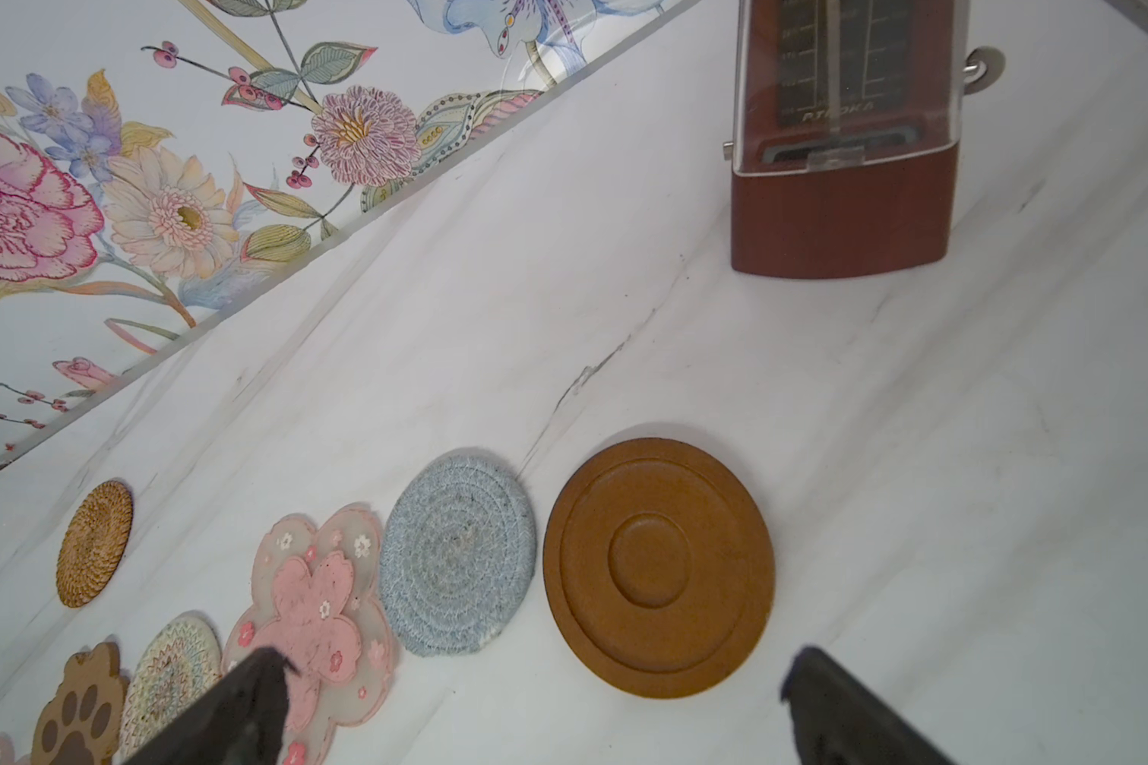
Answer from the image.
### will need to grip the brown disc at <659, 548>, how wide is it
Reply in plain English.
Best guess: 0.107 m.

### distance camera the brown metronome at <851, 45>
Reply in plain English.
That's 0.176 m.

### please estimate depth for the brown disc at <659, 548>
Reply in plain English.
It's 0.242 m away.

